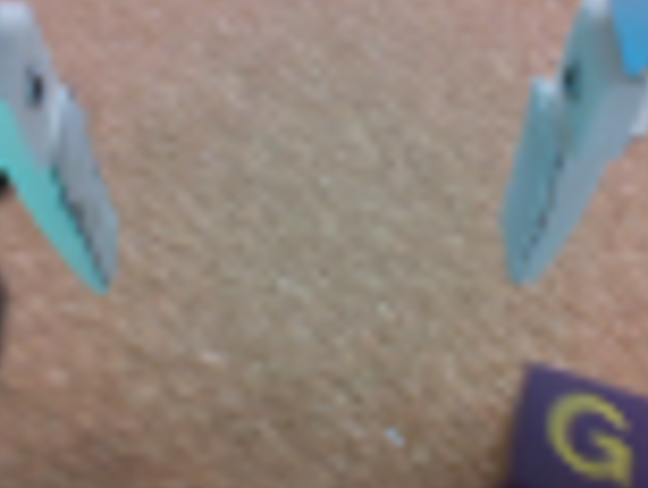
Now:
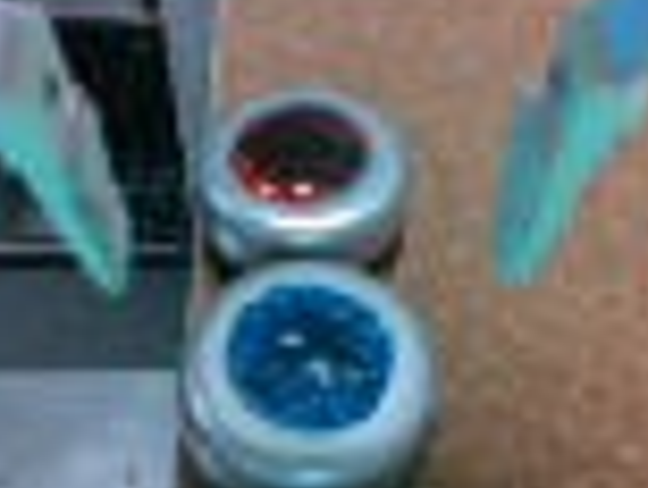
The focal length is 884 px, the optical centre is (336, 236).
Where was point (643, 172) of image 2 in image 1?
[299, 113]
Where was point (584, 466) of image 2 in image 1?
[158, 368]
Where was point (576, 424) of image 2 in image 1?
[161, 331]
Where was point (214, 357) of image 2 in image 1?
out of view
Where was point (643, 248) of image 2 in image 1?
[279, 177]
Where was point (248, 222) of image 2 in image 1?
out of view
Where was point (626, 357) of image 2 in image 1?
[232, 272]
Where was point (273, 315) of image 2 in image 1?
out of view
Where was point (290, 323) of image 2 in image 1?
out of view
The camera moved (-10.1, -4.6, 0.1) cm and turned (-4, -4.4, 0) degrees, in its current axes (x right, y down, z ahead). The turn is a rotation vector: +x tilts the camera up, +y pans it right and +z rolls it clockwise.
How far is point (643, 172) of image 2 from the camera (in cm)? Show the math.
In image 1: (299, 113)
Lens distortion: small
Corrected for the turn = (299, 113) rotated by (4, 4.4, 0) degrees = (367, 49)
Parallax in x = 367 - 643 = -276 px
Pixels from centre = 367 - 336 = 31 px
Depth = (focal length × move right - pixels from centre × move ahead) / parallax = (884 × (-10.1) - 31 × 0.1) / (-276) = (-8928.4 - 3.1) / (-276) = -8931.5 / (-276) = 32.4 cm
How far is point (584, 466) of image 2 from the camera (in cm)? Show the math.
In image 1: (158, 368)
Lens distortion: small
Corrected for the turn = (158, 368) rotated by (4, 4.4, 0) degrees = (229, 304)
Parallax in x = 229 - 584 = -355 px
Pixels from centre = 229 - 336 = -107 px
Depth = (focal length × move right - pixels from centre × move ahead) / parallax = (884 × (-10.1) - (-107) × 0.1) / (-355) = (-8928.4 - (-10.7)) / (-355) = -8917.7 / (-355) = 25.1 cm
